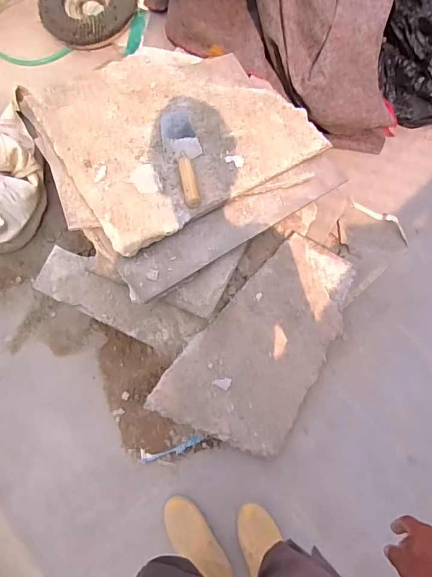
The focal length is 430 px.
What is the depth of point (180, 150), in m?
1.02
